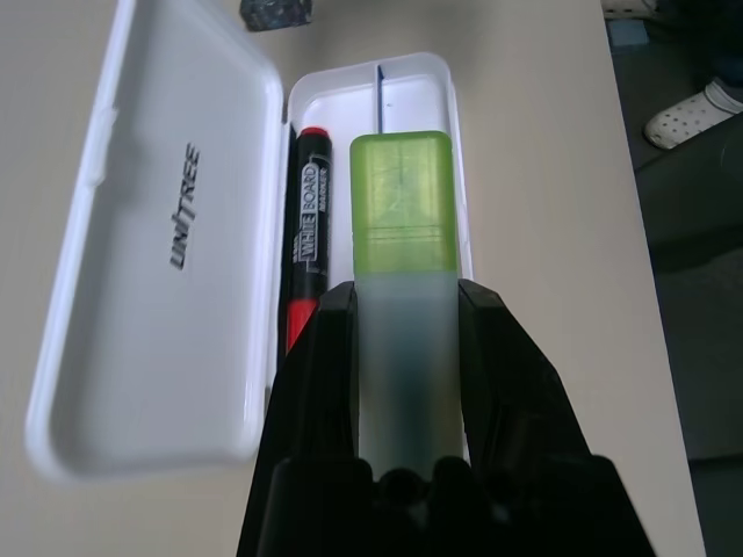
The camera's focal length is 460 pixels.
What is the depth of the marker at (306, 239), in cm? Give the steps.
True size: about 1.7 cm
Endpoints: (293, 239), (329, 241)
Apparent size = sqrt((329 - 293)^2 + (241 - 239)^2) = 36 px
Depth = focal length * true size / apparent size = 460 * 1.7 / 36 = 21.7 cm
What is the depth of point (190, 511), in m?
0.194
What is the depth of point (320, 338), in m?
0.096
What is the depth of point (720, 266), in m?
0.852
